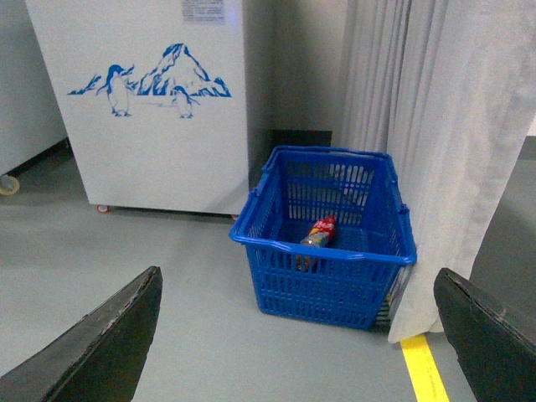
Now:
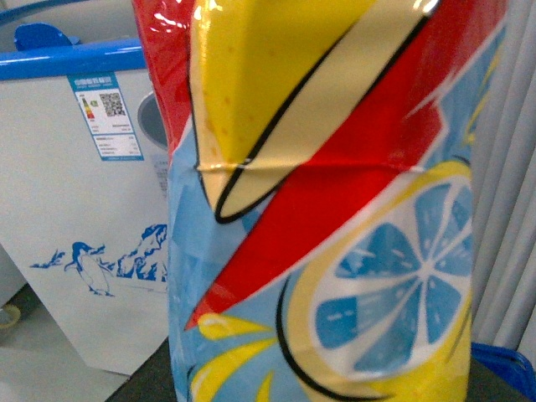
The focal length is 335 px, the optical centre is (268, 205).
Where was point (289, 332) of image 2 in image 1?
out of view
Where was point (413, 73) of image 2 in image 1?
out of view
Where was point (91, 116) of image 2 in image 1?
out of view
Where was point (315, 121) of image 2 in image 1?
out of view
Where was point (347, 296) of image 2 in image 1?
out of view
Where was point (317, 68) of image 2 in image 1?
out of view
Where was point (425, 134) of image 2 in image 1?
out of view
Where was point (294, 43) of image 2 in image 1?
out of view
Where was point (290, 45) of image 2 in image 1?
out of view
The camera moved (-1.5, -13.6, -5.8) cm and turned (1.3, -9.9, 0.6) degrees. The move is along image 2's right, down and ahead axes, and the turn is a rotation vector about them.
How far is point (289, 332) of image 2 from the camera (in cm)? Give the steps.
Same point in image 1: out of view, so can't triangulate
Depth ~ 6.0 cm
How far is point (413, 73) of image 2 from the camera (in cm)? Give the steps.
Same point in image 1: out of view, so can't triangulate
Depth ~ 6.0 cm
